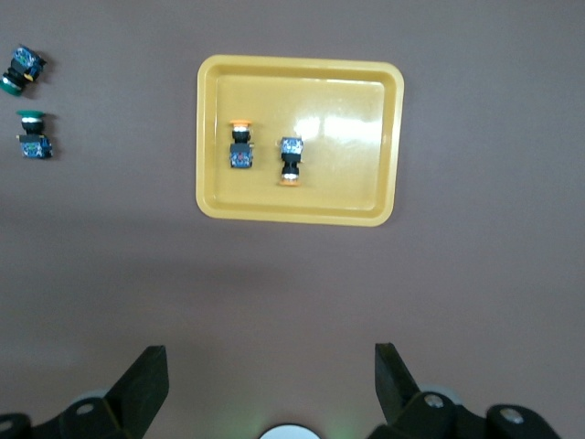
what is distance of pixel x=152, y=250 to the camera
Roughly 64.6cm from the viewpoint.
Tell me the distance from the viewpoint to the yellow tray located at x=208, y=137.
About 59.6cm.
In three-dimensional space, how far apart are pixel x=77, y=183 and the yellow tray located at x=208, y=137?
26.0cm or so.
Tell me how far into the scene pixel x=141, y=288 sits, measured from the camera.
I'd estimate 65.8cm.
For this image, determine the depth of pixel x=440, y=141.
Pixel x=440, y=141 sits about 59.8cm away.
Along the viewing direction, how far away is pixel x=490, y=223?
About 61.5cm from the camera.
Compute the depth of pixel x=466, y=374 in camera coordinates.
Its depth is about 66.0cm.
